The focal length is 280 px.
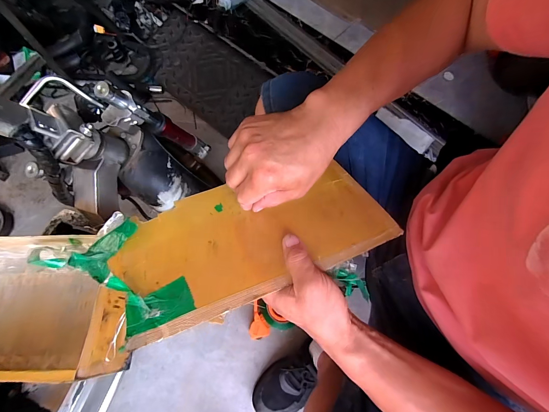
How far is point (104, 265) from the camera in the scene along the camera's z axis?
315 mm

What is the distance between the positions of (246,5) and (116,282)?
1.095 meters

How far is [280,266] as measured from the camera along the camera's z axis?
315 millimetres

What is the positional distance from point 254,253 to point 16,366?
435 millimetres

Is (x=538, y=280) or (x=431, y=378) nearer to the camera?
(x=538, y=280)

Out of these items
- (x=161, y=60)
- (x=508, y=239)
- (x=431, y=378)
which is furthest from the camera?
(x=161, y=60)

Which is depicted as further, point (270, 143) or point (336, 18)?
point (336, 18)

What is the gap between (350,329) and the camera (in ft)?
0.954

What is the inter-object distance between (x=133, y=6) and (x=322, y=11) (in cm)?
73.7

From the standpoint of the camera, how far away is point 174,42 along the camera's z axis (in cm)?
97.5

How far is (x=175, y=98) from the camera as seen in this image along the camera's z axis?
94.0 centimetres

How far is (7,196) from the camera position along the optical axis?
2.577 ft

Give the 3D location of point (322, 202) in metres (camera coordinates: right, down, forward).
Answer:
(0.064, -0.004, 0.369)

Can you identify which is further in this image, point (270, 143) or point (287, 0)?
point (287, 0)

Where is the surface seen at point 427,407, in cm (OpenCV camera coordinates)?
(14.6, 19.2, 26.2)

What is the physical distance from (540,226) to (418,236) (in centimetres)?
14.1

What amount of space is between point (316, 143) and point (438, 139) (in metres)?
0.771

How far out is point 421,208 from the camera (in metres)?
0.379

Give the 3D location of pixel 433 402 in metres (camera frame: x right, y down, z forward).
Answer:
(0.153, 0.189, 0.265)

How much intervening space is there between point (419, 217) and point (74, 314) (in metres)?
0.564

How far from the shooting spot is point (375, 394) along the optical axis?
279mm

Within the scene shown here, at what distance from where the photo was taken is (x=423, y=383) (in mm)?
276

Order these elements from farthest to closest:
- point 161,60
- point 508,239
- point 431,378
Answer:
point 161,60, point 431,378, point 508,239
